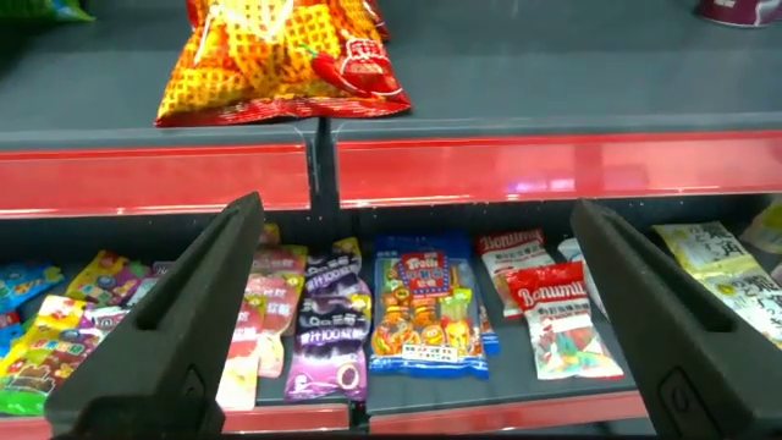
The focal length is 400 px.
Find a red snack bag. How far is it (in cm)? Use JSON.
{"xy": [546, 287], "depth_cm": 54.4}
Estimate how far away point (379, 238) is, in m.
0.593
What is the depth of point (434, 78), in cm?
26.5
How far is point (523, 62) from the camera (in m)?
0.284
